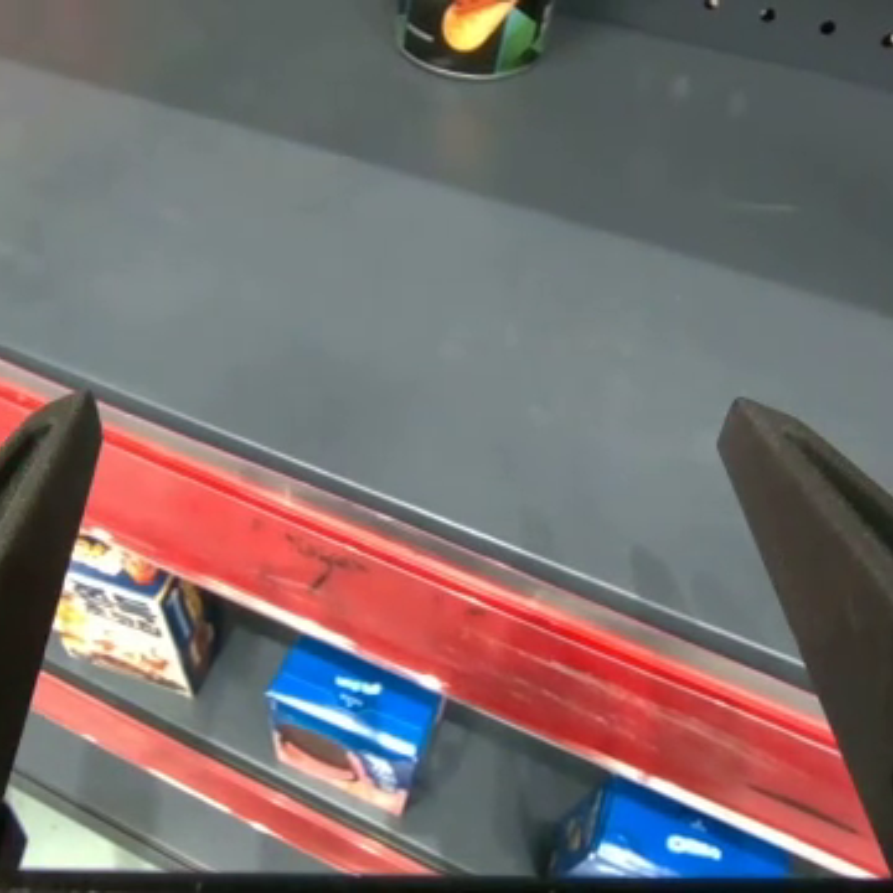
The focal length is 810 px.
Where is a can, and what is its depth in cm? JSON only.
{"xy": [475, 38], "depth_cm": 38.2}
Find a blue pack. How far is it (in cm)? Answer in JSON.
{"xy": [353, 718], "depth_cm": 45.6}
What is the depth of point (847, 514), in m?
0.097
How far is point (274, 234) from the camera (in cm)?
32.3
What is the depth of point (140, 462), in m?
0.271
